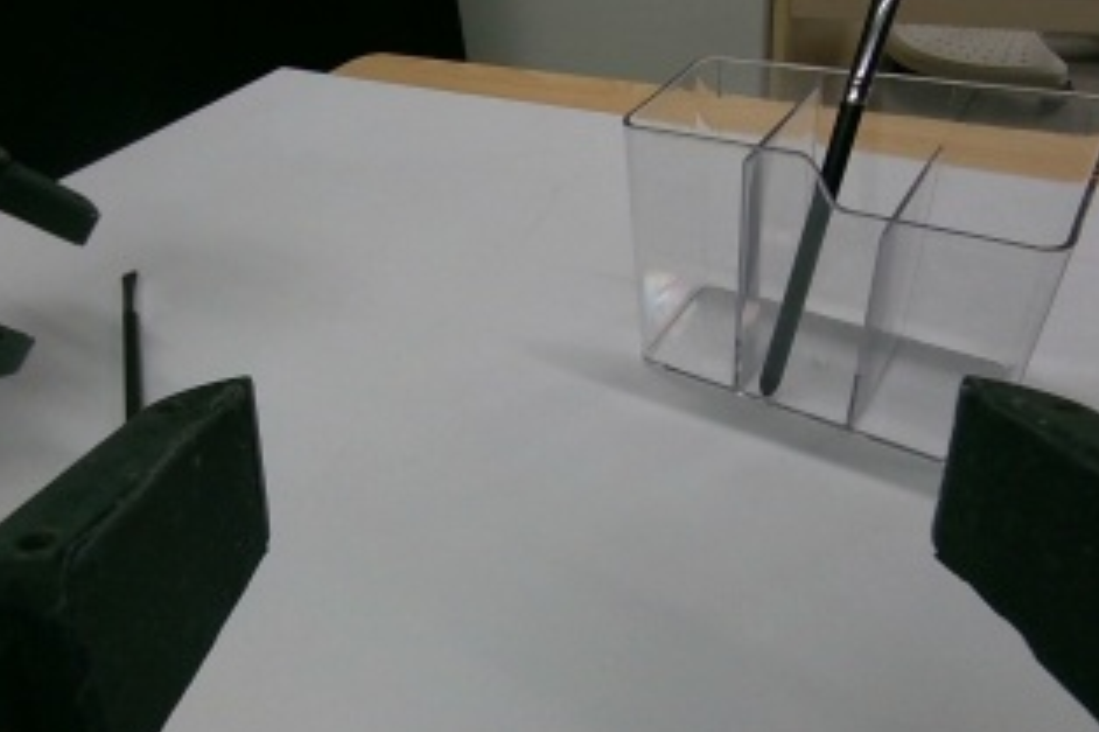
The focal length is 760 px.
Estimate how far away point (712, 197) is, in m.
0.237
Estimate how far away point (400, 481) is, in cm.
27.6
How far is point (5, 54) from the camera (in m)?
1.119
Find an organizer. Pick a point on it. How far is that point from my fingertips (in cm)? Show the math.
Where the fingertips would meet: at (590, 404), depth ≈ 11.2 cm
Organizer: at (957, 208), depth ≈ 24.9 cm
Ahead = object depth - fingertip depth = 24.9 - 11.2 = 13.7 cm
Right of the fingertips ≈ 13.1 cm
Down from the fingertips ≈ -5.6 cm
Distance = √(ahead² + right² + down²) = √(13.7² + 13.1² + (-5.6)²) = 19.8 cm
